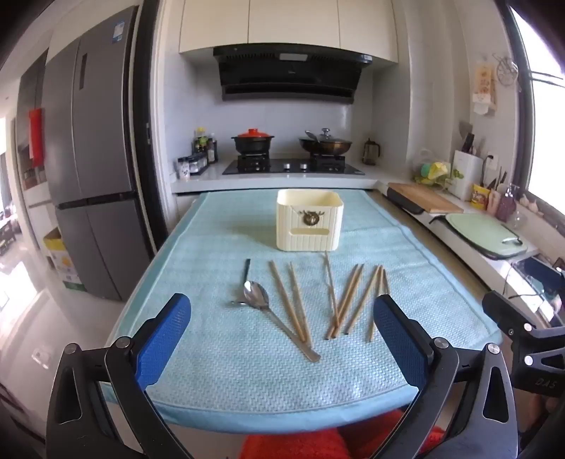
relative depth the spot at pixel x=247, y=97 wrt the spot at pixel x=438, y=201: 50.1 centimetres
farther from camera (the spot at pixel x=409, y=348 vs the spot at pixel x=221, y=145): the spot at pixel x=221, y=145
the spot at pixel x=461, y=179 vs the spot at pixel x=286, y=331 nearer camera: the spot at pixel x=286, y=331
the spot at pixel x=214, y=358 camera range: 28.6 centimetres
the spot at pixel x=286, y=331 ↔ the spot at pixel x=409, y=348 distance: 29.7 centimetres
